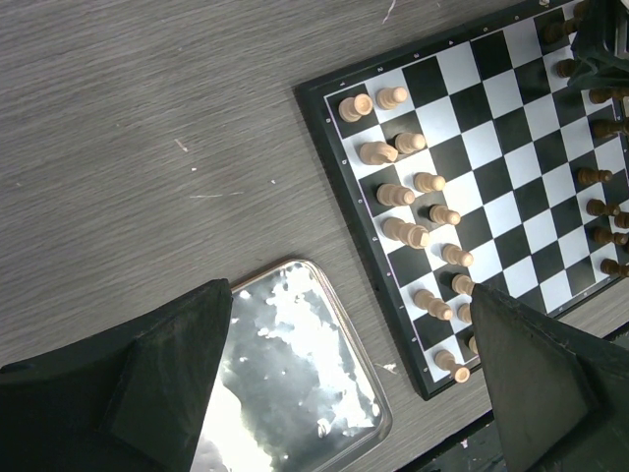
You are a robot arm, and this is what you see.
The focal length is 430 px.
For the dark brown pawn at (609,267) and the silver tray at (297,412), the object closer to the fingertips of the gripper is the silver tray.
The board at (499,115) reaches the silver tray at (297,412) after moving, by the camera's directions, 0.167m left, 0.245m down and 0.003m back.
